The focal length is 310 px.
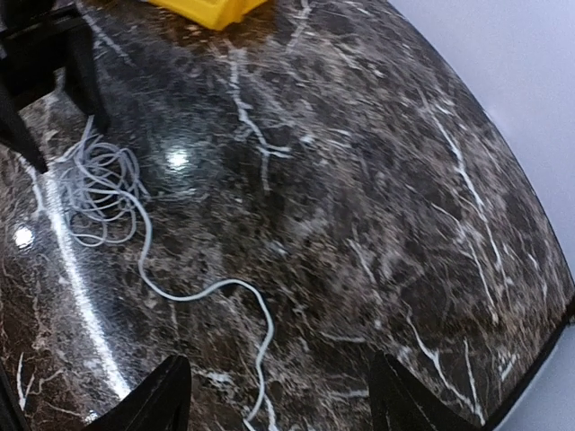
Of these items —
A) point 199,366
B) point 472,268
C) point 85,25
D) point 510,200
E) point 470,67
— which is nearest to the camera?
point 85,25

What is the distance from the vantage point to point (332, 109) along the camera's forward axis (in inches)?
13.17

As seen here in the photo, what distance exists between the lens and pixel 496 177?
358 mm

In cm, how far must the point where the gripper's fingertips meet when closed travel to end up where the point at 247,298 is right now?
16.2

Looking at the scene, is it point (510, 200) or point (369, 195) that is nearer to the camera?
point (369, 195)

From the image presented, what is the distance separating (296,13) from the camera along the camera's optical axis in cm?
38.9

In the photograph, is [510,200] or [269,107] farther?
[510,200]

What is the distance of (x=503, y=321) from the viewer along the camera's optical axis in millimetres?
291

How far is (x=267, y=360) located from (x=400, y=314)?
133 millimetres

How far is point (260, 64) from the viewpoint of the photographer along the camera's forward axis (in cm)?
33.9

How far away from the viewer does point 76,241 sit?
23.8 centimetres

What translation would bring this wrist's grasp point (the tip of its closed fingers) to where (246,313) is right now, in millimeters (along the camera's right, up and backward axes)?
(-27, -30, -155)

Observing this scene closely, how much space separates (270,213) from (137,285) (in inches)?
5.31

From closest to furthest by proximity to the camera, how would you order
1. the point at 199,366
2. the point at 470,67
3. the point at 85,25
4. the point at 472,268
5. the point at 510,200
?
the point at 85,25, the point at 199,366, the point at 472,268, the point at 510,200, the point at 470,67

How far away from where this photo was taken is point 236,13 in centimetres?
33.2

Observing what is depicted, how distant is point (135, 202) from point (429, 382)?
334 millimetres

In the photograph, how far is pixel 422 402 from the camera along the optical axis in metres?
0.06

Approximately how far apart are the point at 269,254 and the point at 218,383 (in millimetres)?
121

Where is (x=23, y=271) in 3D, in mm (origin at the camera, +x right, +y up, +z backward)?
(-239, -52, -217)

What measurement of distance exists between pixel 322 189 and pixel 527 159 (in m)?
0.39

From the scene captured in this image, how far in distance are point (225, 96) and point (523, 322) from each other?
461 millimetres

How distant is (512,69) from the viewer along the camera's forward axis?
0.35 metres

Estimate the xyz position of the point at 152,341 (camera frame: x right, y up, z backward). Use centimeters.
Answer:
(-10.5, -10.4, -22.6)

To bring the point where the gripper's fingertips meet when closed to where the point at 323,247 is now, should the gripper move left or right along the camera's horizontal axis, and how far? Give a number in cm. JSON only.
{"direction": "right", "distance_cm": 4.1}

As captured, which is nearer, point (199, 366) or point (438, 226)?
point (199, 366)

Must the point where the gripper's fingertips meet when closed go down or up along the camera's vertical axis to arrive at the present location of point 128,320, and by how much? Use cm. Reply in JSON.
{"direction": "down", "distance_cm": 3.5}

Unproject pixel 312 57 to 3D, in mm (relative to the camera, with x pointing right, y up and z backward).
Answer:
(43, 204, -358)
